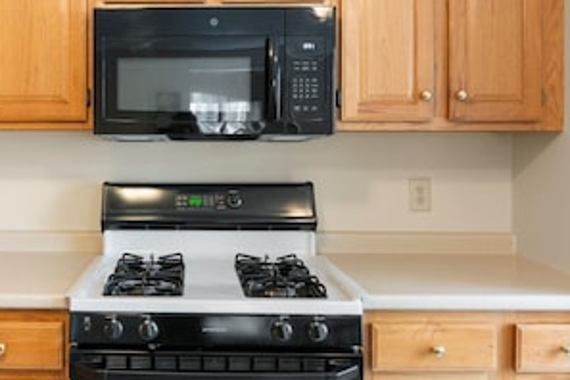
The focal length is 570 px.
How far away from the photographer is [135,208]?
2.05 m

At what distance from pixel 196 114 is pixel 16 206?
2.80ft

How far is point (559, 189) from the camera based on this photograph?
2099mm

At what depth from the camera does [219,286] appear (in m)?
1.79

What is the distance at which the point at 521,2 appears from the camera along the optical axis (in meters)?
1.99

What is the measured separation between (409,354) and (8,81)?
1.47 meters

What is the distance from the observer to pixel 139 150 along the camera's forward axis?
2.12 m

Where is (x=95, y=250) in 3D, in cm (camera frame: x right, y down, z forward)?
(-73, 23, 212)

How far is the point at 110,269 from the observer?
6.22ft

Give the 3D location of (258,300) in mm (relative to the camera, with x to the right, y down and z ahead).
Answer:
(-84, 299, 1617)

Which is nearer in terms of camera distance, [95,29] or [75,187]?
[95,29]

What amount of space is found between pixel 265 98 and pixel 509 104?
2.61ft

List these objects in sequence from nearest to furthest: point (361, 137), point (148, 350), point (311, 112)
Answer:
1. point (148, 350)
2. point (311, 112)
3. point (361, 137)

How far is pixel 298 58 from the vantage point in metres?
1.83

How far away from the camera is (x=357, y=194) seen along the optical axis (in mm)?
2291

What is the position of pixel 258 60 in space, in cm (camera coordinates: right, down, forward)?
(-9, -41, 182)

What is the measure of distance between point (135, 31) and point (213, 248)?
836mm

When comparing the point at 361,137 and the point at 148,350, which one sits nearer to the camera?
the point at 148,350

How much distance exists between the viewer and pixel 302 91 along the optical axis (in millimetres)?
1841

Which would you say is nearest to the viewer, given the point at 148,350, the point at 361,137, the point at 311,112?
the point at 148,350

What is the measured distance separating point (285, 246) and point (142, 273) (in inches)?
22.3

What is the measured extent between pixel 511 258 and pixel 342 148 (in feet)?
2.34

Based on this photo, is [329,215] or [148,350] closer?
[148,350]
